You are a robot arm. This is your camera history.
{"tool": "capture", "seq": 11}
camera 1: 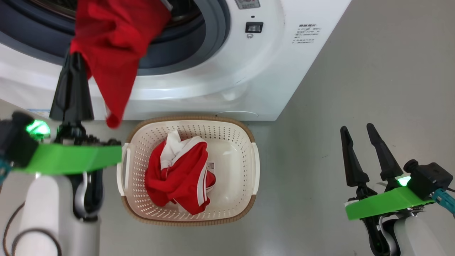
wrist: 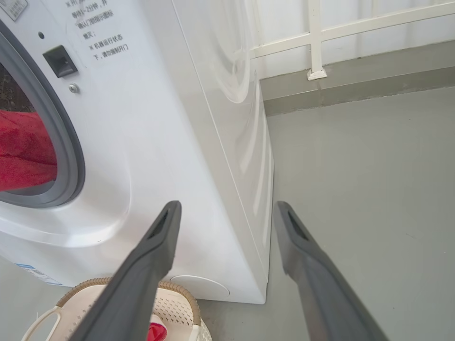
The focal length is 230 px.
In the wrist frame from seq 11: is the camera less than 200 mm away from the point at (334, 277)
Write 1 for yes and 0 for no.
1
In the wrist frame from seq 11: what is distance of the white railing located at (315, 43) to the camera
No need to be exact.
It's 915 mm away.
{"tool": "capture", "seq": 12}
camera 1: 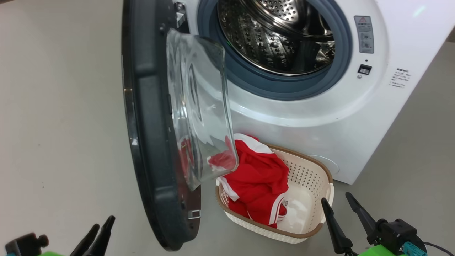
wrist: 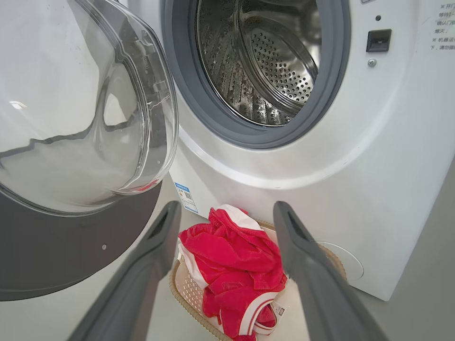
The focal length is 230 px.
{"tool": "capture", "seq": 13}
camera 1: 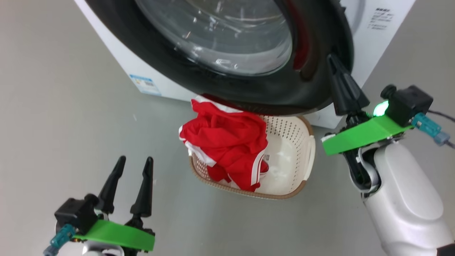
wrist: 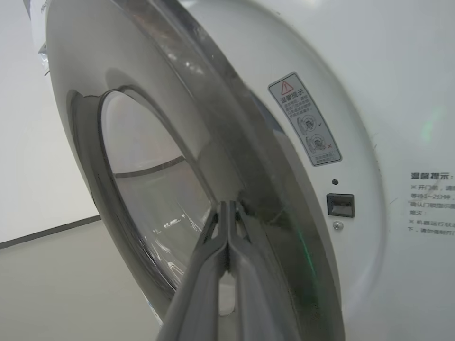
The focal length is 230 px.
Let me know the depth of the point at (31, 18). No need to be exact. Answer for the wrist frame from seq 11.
It's roughly 167 mm from the lens.
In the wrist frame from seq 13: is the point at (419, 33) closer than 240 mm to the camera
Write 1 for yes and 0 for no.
1
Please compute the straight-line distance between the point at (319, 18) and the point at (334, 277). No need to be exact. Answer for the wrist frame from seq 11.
1075 mm
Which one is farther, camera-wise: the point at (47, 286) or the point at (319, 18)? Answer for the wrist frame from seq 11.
It would be the point at (319, 18).
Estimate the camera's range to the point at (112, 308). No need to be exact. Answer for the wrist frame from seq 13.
Somewhere near 778 mm.
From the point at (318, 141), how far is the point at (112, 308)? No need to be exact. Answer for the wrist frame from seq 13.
Looks like 900 mm.
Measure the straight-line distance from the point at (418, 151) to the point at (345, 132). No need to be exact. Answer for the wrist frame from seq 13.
48 mm or so.
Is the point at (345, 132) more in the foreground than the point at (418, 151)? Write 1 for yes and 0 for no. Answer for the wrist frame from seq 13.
0
